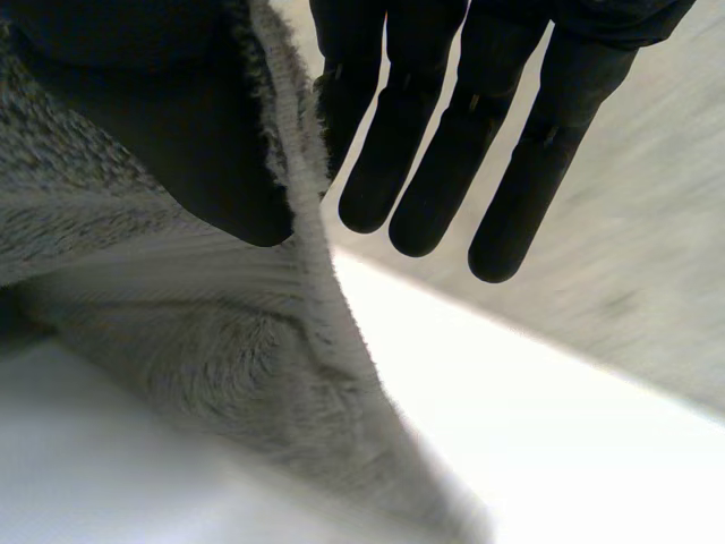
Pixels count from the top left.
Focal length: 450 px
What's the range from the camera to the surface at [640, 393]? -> 42.3 centimeters from the camera.
